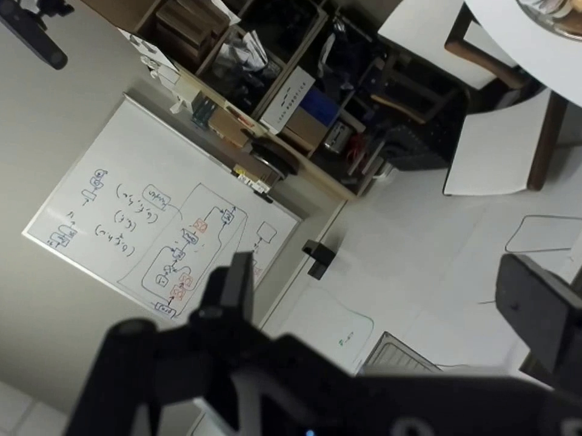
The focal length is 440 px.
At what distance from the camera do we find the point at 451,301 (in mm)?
1398

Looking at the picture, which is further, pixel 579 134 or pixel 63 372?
pixel 63 372

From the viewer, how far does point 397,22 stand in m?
1.49

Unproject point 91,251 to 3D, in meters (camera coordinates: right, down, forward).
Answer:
(-1.192, 0.198, 2.654)

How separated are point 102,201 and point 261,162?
98.5 centimetres

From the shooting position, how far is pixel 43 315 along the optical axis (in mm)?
2641

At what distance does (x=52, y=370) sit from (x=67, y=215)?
3.129 ft

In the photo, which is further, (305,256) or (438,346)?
(305,256)

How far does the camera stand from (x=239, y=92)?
2370 millimetres

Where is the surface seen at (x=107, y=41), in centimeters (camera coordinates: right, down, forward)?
(-104.6, -100.5, 252.3)

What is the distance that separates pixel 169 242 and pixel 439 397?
9.065ft

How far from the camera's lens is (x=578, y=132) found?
1.35 m

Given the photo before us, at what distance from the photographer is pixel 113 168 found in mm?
2619

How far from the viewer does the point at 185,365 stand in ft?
0.36

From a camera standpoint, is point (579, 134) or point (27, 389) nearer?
point (579, 134)

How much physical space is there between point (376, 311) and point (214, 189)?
1391 millimetres

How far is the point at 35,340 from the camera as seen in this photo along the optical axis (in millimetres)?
2649

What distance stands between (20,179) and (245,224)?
1.31 metres

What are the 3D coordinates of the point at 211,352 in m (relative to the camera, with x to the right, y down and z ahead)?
(-0.019, 0.032, 0.106)

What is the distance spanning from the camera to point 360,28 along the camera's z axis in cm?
236.4

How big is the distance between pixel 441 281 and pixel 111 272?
199.3cm
